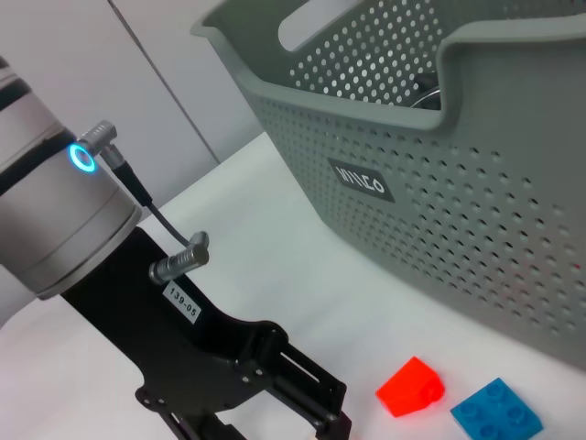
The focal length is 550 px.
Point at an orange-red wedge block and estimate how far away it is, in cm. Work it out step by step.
Location: (410, 386)
Endpoints: (389, 411), (434, 371)
Span in the image = √((434 - 389)² + (411 - 371)²) = 60 px
True span ≈ 3.3 cm
Depth = focal length · true span / span in the image = 550 · 3.3 / 60 = 30.2 cm
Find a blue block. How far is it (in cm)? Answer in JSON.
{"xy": [493, 417], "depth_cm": 27.0}
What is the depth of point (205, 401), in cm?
27.1
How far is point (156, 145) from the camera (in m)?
0.682
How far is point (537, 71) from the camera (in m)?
0.159
